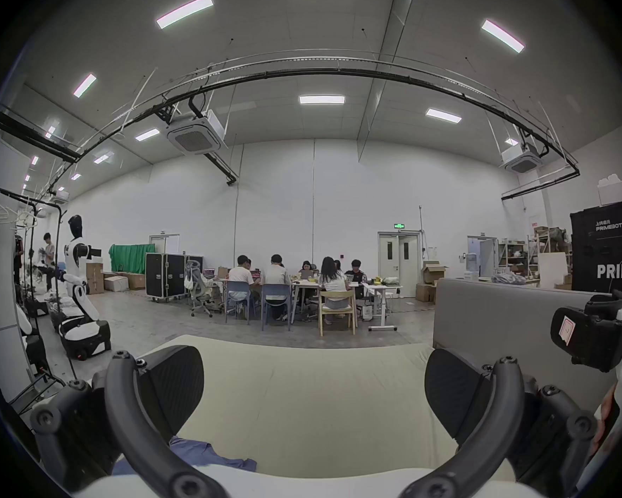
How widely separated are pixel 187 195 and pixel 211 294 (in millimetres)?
4800

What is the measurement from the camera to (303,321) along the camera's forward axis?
375.6 centimetres

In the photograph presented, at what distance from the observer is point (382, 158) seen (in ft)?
20.70

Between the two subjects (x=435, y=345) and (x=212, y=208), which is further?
(x=212, y=208)

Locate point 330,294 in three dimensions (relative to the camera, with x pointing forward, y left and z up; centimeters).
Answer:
(289.7, -29.3, -67.8)

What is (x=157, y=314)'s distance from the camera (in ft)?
10.63

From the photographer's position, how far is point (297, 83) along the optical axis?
3926mm

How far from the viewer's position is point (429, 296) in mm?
5088

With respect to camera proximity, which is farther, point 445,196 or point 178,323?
point 445,196

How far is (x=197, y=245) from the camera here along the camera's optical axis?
6306mm

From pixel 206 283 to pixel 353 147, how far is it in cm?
622.2

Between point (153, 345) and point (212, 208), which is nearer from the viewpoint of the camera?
point (153, 345)

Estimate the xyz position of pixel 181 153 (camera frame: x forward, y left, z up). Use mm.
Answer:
(6530, 5348, 3924)

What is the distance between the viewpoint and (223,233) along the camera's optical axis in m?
6.30

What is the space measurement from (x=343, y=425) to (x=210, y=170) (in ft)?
26.20

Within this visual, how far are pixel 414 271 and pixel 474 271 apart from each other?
2.48 m

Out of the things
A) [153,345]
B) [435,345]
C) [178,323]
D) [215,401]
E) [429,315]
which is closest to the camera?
[215,401]

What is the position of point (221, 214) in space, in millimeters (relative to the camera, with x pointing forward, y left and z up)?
(6366, 3070, 1201)

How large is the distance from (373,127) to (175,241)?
8001 millimetres

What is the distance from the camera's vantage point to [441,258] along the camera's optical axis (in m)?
5.93

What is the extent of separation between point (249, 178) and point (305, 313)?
4.85 meters

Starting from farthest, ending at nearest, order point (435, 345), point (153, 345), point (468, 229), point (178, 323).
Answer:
point (468, 229), point (178, 323), point (153, 345), point (435, 345)

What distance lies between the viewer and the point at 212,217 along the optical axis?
6.37m
